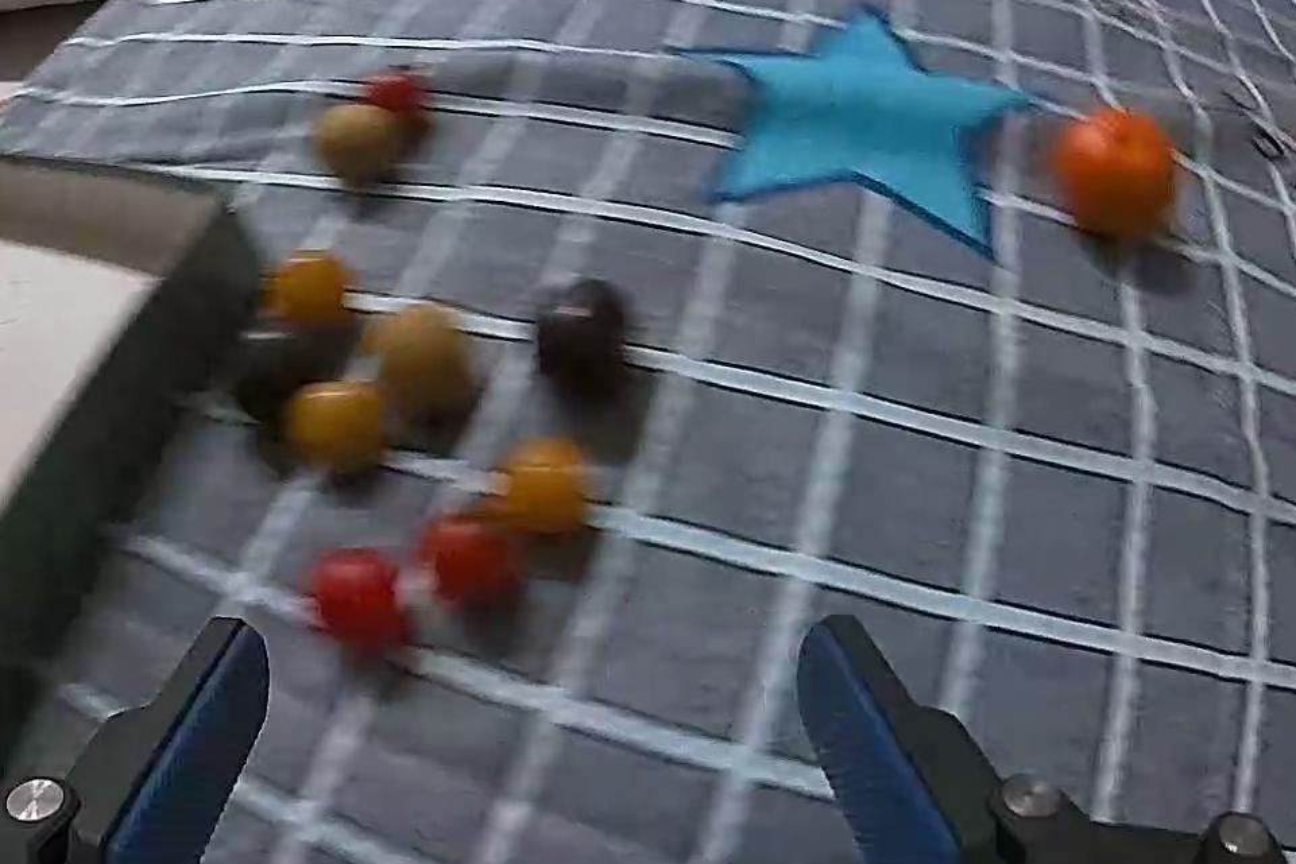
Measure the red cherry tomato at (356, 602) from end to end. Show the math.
Actual span: about 2.2 cm
Edges: (346, 549), (367, 652)
Span in the image = sqrt((367 - 346)^2 + (652 - 549)^2) = 105 px
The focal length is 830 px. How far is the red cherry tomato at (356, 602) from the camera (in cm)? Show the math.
Distance = focal length * actual span / span in the image = 830 * 2.2 / 105 = 17.4 cm
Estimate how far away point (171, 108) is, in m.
0.301
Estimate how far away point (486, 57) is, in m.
0.271
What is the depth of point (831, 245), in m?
0.209
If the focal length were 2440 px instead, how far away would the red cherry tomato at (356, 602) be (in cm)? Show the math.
Distance = focal length * actual span / span in the image = 2440 * 2.2 / 105 = 51.1 cm
